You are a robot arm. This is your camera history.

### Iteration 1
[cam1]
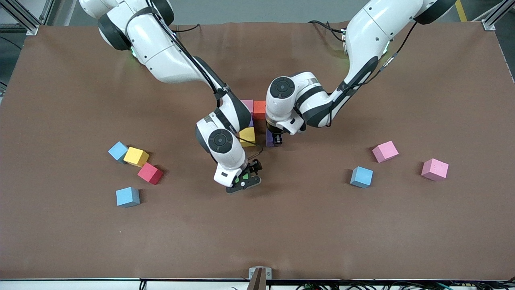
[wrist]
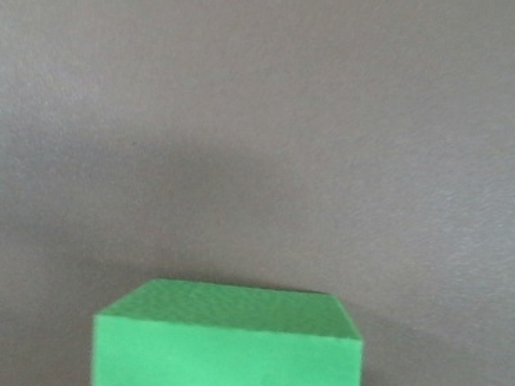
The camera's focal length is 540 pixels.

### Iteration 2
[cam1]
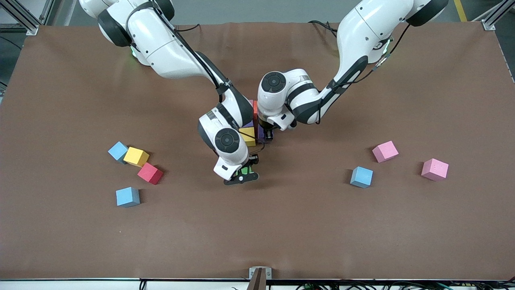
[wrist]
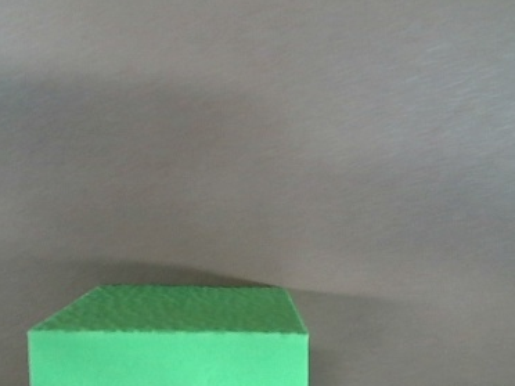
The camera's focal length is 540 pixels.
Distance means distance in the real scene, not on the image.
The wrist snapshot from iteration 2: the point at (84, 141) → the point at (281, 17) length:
69 millimetres
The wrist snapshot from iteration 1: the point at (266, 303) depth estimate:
148 millimetres
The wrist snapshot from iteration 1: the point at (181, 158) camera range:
177 millimetres
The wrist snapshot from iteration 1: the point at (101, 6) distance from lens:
179 millimetres
